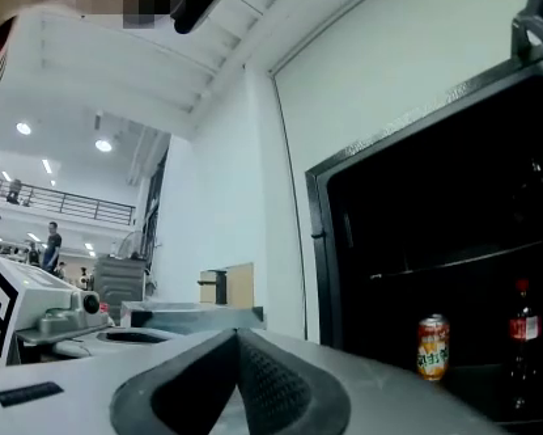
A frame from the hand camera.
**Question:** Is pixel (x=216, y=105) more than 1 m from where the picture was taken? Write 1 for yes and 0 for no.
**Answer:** 1

